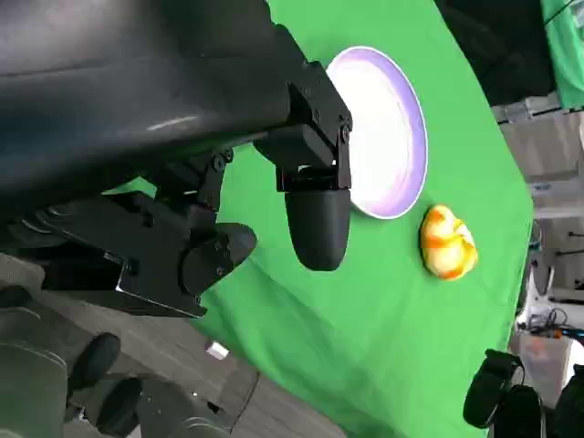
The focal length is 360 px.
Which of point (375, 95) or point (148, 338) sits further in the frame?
point (148, 338)

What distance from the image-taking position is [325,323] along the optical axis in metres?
0.376

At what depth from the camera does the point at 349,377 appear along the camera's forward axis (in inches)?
15.91

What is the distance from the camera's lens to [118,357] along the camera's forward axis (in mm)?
924

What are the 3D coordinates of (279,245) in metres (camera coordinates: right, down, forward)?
(-0.016, 0.023, 0.336)

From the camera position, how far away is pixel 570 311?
2198mm

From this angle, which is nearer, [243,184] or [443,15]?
[243,184]

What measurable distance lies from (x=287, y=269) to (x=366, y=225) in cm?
12.5

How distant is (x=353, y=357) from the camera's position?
15.82 inches

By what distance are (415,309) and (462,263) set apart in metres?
0.087

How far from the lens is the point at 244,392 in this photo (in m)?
1.159

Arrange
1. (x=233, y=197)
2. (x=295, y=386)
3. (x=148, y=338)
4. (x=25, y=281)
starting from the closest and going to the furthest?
(x=233, y=197) → (x=295, y=386) → (x=25, y=281) → (x=148, y=338)

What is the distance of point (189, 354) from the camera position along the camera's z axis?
1056mm

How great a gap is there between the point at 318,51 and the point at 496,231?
1.608 ft

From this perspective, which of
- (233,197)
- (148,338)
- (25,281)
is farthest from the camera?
(148,338)

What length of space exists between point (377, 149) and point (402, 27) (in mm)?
208

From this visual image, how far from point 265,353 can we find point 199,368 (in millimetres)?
808

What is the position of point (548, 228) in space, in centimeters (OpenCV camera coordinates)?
(200.2, 6.5, 282.8)

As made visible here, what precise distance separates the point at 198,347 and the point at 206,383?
0.117 metres

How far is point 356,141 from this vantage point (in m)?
0.414

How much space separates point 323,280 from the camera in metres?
0.371

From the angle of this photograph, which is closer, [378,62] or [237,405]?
[378,62]

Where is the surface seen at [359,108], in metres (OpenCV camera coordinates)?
(0.072, -0.131, 0.419)
